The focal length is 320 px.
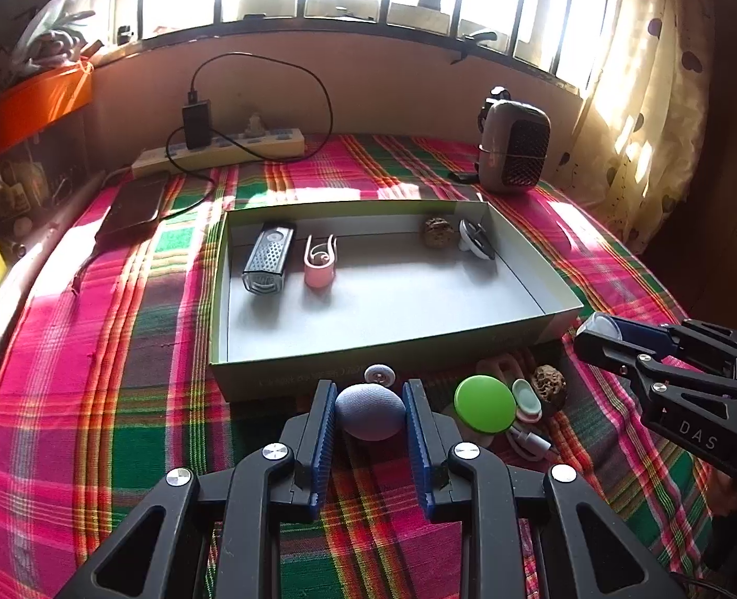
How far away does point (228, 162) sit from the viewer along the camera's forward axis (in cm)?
38.5

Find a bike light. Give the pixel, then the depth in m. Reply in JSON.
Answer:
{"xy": [268, 258], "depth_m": 0.207}

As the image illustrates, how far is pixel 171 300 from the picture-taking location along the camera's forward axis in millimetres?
205

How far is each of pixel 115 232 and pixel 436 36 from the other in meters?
0.578

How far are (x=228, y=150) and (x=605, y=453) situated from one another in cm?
51.0

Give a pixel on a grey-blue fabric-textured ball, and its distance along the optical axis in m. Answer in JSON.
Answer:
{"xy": [370, 411], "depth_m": 0.106}

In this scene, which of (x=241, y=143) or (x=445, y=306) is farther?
(x=241, y=143)

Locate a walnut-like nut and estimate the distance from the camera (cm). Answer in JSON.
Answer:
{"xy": [438, 232], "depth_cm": 26.5}

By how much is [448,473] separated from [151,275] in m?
0.254

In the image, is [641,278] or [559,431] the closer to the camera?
[559,431]

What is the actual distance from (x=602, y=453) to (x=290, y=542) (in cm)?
19.1

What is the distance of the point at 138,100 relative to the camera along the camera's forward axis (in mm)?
359

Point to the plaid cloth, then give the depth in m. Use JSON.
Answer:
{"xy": [107, 371], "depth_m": 0.154}

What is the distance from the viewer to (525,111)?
331 mm

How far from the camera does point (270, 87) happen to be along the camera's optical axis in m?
0.435

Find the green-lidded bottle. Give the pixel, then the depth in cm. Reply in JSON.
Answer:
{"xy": [485, 405], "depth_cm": 14.2}

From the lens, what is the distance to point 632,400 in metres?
0.179

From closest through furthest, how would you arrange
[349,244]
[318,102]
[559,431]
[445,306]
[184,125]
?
[559,431] < [445,306] < [349,244] < [184,125] < [318,102]

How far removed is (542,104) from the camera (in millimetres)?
559

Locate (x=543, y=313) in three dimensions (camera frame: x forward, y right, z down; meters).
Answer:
(0.234, 0.141, 0.010)

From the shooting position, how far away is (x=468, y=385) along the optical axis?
0.150 metres

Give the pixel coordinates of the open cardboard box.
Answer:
[395, 365]

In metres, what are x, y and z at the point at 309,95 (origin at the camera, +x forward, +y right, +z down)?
(0.465, -0.099, -0.348)
